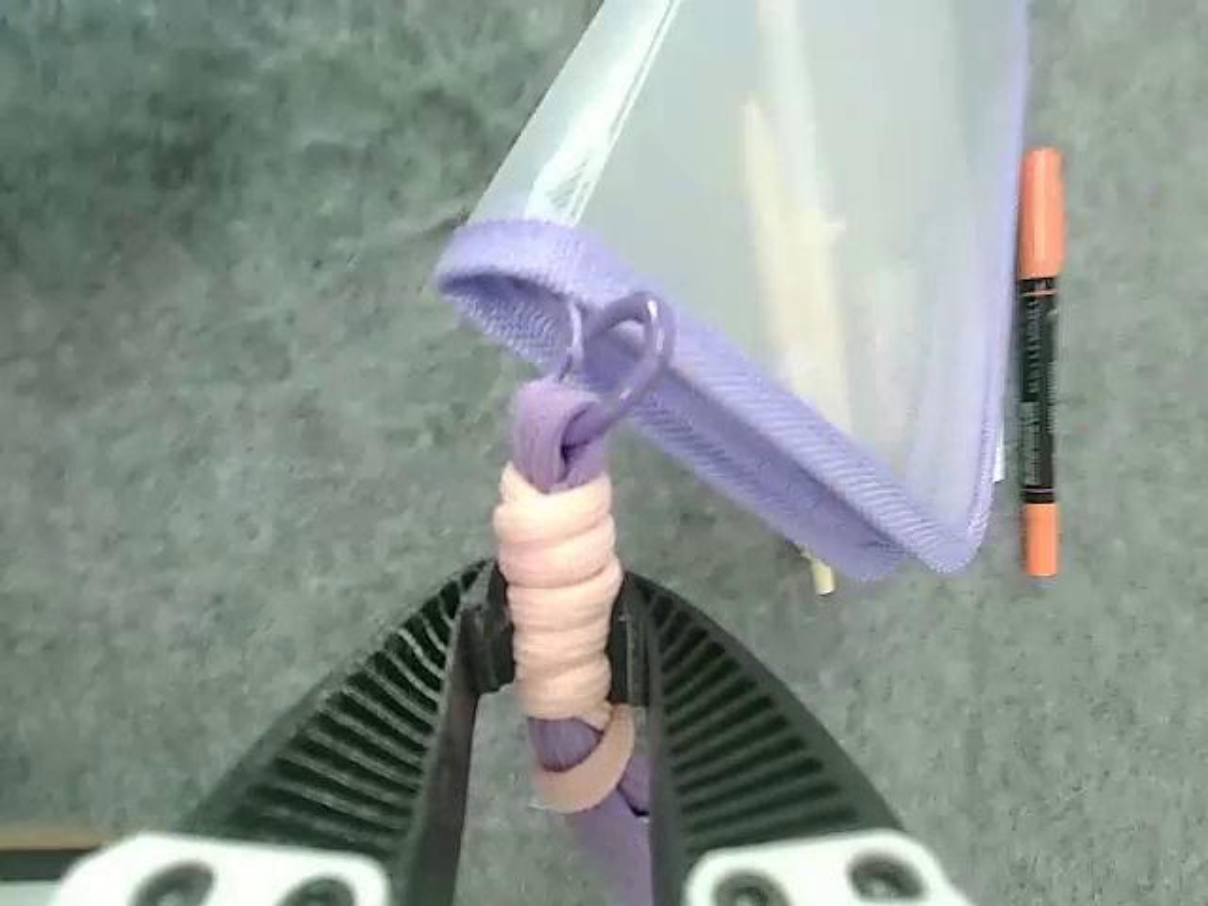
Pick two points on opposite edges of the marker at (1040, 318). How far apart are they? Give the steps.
Actual size ≈ 14.2 cm
Opposite edges: (1040, 150), (1040, 574)
Size in pixels = 574 - 150 = 424 px
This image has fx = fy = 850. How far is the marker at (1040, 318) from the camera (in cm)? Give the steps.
Depth = focal length · actual size / size in pixels = 850 · 14.2 / 424 = 28.5 cm
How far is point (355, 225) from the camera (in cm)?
21.2
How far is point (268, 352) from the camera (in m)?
0.207
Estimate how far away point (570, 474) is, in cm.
11.0
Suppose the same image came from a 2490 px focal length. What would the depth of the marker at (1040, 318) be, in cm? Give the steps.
Depth = focal length · actual size / size in pixels = 2490 · 14.2 / 424 = 83.4 cm
